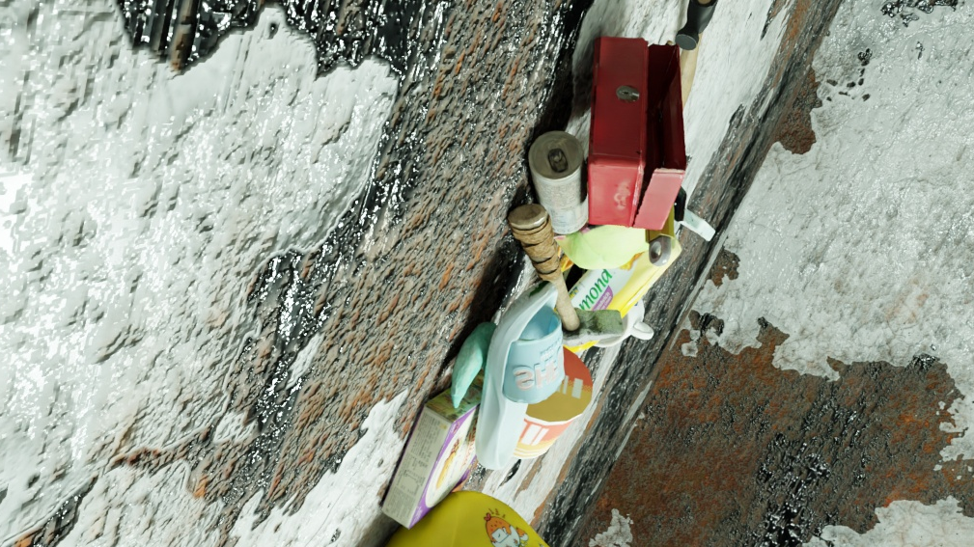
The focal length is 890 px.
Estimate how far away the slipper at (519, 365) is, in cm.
97.1
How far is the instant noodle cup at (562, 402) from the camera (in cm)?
115.9
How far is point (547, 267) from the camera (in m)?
0.986
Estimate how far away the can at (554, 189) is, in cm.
89.7
